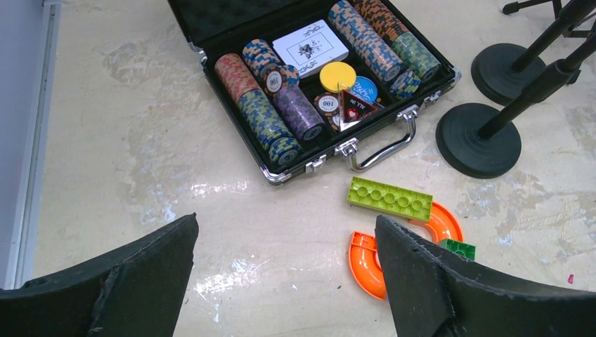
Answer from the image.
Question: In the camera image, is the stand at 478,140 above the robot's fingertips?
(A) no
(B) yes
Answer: (B)

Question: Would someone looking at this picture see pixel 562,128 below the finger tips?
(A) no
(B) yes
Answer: (A)

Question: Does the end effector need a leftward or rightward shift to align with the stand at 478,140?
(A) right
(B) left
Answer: (A)

